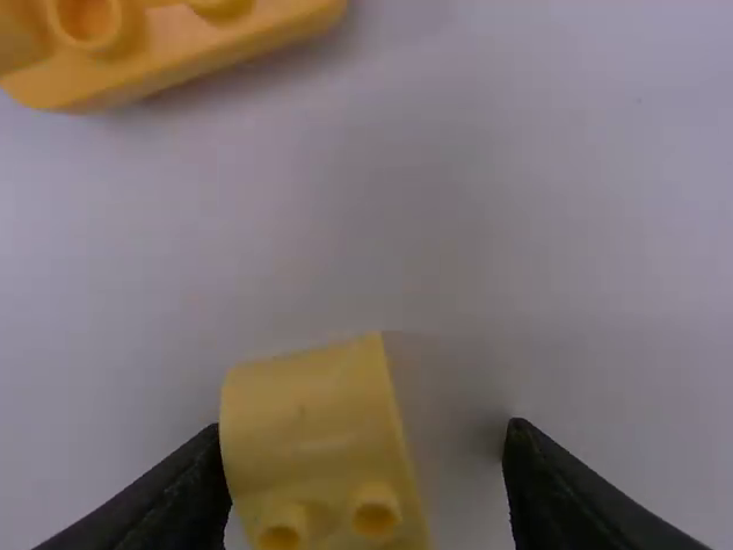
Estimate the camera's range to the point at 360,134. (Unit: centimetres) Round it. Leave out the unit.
8
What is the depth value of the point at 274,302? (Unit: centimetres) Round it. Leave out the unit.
9
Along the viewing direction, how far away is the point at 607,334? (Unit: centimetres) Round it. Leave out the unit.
9
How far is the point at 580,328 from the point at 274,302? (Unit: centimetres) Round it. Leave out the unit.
6
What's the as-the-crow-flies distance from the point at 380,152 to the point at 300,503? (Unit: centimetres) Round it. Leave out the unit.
6
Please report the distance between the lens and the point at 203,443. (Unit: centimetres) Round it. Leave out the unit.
8
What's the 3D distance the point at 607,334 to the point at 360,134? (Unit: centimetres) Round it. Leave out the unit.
6
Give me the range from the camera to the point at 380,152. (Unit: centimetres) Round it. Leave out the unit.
8
